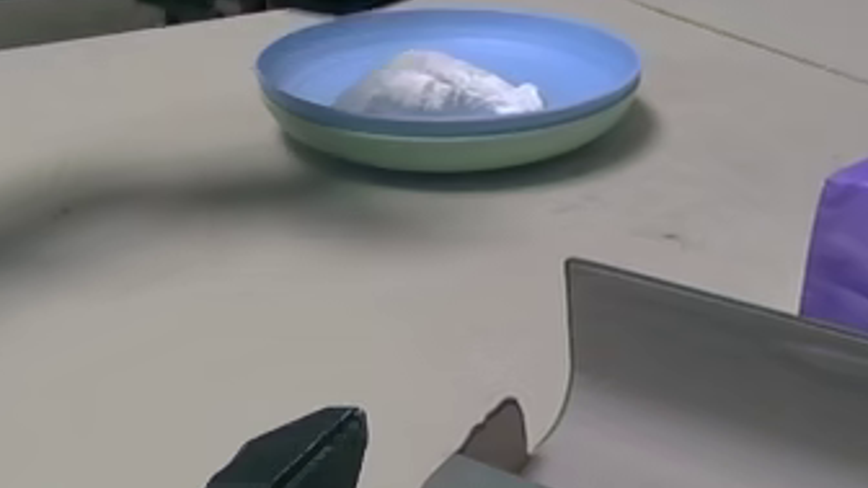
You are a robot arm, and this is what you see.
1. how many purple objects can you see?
There is one purple object, partly in view at the right edge.
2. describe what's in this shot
A blue plate stacked on a pale green one holds a crumpled white item on a light tabletop, with a curved grey object, part of something purple and dark gripper tips nearer the camera.
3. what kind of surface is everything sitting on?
It's a plain beige or light grey tabletop.
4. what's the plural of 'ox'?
Oxen
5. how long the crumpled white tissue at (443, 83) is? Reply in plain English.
End to end, the crumpled white tissue at (443, 83) spans about 7.9 cm.
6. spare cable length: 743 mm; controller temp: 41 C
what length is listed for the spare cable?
The spare cable is listed as 743 mm long.
